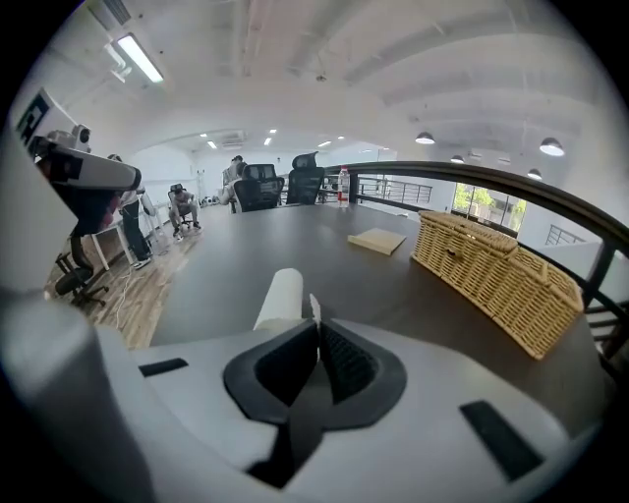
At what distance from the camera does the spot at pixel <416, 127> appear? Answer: approx. 409 cm
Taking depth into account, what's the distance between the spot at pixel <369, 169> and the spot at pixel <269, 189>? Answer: approx. 103 cm
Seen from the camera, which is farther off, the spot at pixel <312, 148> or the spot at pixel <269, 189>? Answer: the spot at pixel <312, 148>
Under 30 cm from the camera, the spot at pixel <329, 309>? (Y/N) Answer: Y
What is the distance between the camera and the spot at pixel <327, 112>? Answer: approx. 314 cm
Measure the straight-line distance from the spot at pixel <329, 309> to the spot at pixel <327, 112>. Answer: approx. 469 cm
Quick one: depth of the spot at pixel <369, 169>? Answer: approx. 87 cm
